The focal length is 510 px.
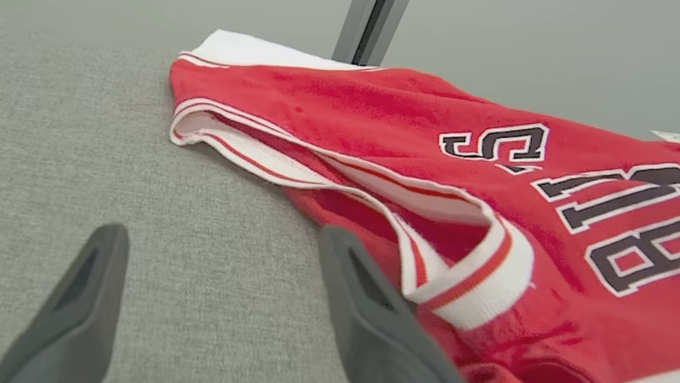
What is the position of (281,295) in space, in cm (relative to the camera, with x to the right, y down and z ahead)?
(-2.1, 3.7, 18.1)

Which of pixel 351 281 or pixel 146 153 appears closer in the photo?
pixel 351 281

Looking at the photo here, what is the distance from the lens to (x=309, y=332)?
17.3cm

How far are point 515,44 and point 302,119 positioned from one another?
552mm

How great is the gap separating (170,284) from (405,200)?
100 mm

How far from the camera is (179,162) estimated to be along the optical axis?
0.223m

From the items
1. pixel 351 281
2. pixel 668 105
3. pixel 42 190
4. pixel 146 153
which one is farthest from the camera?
pixel 668 105

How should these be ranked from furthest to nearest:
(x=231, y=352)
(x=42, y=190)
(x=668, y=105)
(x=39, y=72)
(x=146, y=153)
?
1. (x=668, y=105)
2. (x=39, y=72)
3. (x=146, y=153)
4. (x=42, y=190)
5. (x=231, y=352)

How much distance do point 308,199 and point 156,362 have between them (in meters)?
0.099

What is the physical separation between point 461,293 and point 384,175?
6.9 centimetres

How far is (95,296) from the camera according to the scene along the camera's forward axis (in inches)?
3.01

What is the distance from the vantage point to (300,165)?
23.5 centimetres

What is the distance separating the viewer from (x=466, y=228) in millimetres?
208

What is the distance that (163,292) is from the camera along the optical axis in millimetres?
164

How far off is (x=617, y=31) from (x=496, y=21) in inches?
6.58

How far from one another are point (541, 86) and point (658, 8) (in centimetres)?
16.0

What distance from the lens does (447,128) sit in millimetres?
301

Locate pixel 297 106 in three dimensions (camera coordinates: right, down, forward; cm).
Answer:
(-2.3, -4.5, 27.5)

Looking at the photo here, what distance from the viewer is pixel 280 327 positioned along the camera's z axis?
0.170m

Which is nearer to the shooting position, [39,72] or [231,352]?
[231,352]

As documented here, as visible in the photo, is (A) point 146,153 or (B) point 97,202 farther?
(A) point 146,153

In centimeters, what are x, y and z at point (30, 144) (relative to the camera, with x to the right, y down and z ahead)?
(-13.1, -2.1, 20.0)

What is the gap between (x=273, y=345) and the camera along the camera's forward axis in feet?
0.536
